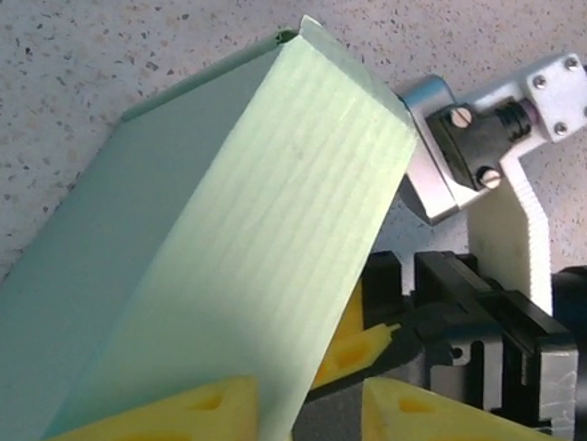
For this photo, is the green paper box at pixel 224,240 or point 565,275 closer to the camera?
the green paper box at pixel 224,240
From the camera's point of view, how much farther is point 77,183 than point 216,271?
10.2 cm
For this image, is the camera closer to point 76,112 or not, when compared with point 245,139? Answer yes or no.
no
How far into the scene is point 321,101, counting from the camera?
9.7 cm
